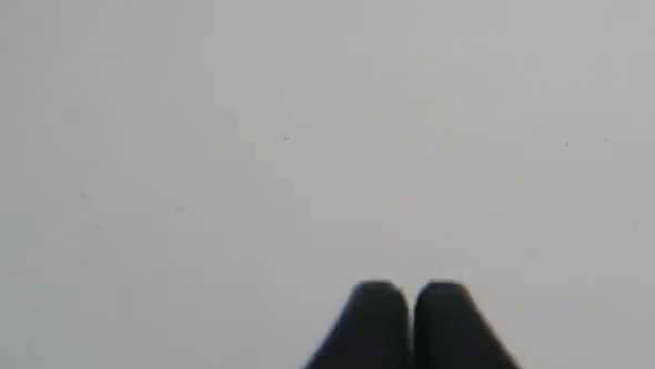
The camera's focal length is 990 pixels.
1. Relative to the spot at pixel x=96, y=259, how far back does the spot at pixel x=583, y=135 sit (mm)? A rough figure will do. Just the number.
94
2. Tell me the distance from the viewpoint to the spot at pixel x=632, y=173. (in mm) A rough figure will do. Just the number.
453
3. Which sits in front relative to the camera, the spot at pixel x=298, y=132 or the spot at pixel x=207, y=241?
spot at pixel x=207, y=241
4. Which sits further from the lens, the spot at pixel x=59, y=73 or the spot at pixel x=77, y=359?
spot at pixel x=59, y=73
